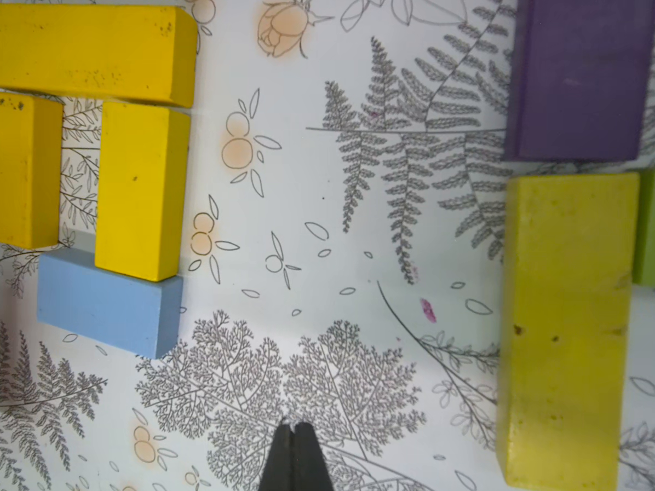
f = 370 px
- the light blue block at (117, 309) maximum length: 0.062 metres
- the light blue block at (117, 309) width across: 0.028 metres
- the short yellow block at (18, 156) vs the long yellow block at (570, 215) farther: The short yellow block
